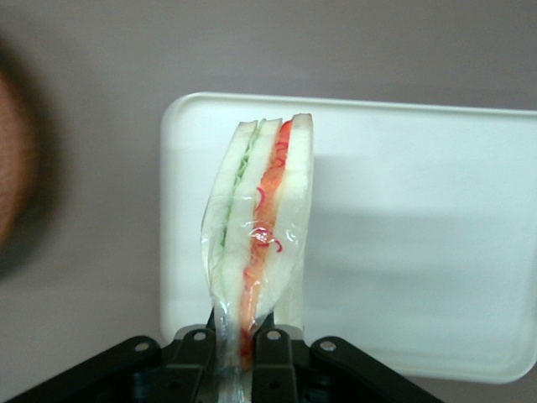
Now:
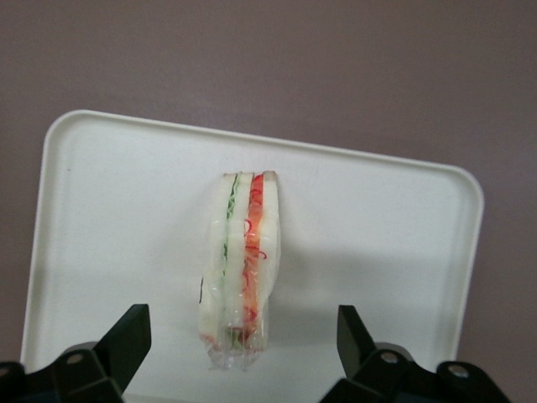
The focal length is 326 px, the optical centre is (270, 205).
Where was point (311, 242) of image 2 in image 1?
[405, 195]
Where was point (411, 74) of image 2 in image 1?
[504, 23]
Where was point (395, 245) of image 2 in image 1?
[485, 193]
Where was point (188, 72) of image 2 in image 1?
[283, 47]
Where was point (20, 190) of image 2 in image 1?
[146, 168]
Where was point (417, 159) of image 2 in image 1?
[508, 109]
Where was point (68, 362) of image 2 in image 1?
on the gripper
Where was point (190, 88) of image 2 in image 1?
[287, 62]
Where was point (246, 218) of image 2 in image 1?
moved
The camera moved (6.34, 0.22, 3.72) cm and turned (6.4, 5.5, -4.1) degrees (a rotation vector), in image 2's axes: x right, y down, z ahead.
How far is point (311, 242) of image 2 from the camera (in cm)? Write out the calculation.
In image 1: (405, 195)
Lens distortion: small
Without the rotation = (405, 195) rotated by (-6.4, -5.5, 4.1) degrees = (369, 240)
Parallax in x = 369 - 311 = 58 px
Pixels from centre = 369 - 270 = 99 px
Depth = (focal length * move right - pixels from centre * move ahead) / parallax = (326 * 6.34 - 99 * 3.72) / 58 = (2066.84 - 368.28) / 58 = 1698.56 / 58 = 29.3 cm
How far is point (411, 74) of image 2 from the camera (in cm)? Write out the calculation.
In image 1: (504, 23)
Lens distortion: small
Without the rotation = (504, 23) rotated by (-6.4, -5.5, 4.1) degrees = (459, 91)
Parallax in x = 459 - 411 = 48 px
Pixels from centre = 459 - 270 = 189 px
Depth = (focal length * move right - pixels from centre * move ahead) / parallax = (326 * 6.34 - 189 * 3.72) / 48 = (2066.84 - 703.08) / 48 = 1363.76 / 48 = 28.4 cm
